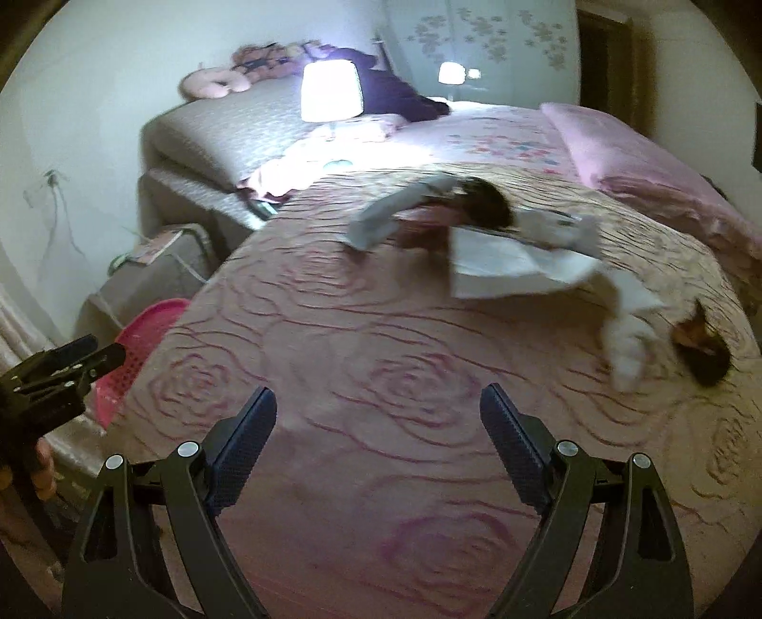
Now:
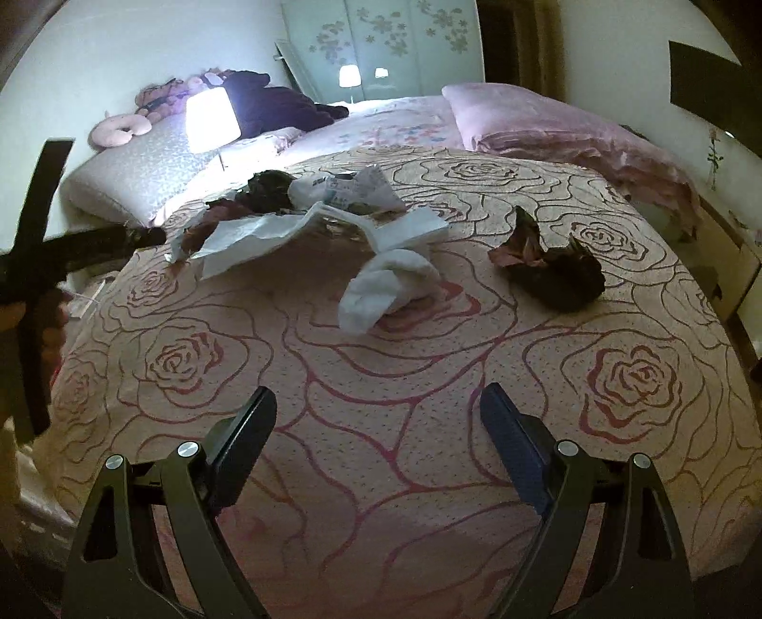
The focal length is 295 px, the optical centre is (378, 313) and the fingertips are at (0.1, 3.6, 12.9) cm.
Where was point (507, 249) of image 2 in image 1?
[682, 329]
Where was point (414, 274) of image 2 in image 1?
[647, 344]
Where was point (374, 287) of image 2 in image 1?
[631, 352]
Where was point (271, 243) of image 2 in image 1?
[557, 285]
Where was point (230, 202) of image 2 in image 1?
[453, 205]
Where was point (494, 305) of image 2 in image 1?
[674, 375]
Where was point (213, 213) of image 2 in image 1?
[437, 212]
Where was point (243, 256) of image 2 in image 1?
[524, 289]
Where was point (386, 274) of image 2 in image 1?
[637, 342]
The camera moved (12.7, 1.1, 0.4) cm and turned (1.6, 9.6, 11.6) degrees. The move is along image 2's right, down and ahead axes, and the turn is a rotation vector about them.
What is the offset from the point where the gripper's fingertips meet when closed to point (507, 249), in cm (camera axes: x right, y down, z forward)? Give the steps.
Match in image 1: (682, 329)
Lens distortion: too large to triangulate
Depth ≈ 16.4 cm
Right of the camera ≈ 7.9 cm
Down from the camera ≈ -3.9 cm
Offset = (right, down, depth) - fingertips = (7.9, -3.9, 16.4) - (0.1, 3.6, 12.9) = (7.8, -7.5, 3.5) cm
Would closing now pinch that exact spot? no
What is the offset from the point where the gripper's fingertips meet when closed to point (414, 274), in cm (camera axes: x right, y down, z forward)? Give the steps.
Match in image 1: (647, 344)
Lens distortion: too large to triangulate
Depth ≈ 14.8 cm
Right of the camera = (x - centre x) · depth / focal length = (414 - 378) · 14.8 / 295 = 1.8 cm
Down from the camera = (y - centre y) · depth / focal length = (274 - 313) · 14.8 / 295 = -2.0 cm
Offset = (right, down, depth) - fingertips = (1.8, -2.0, 14.8) - (0.1, 3.6, 12.9) = (1.7, -5.6, 1.9) cm
Would closing now pinch that exact spot? no
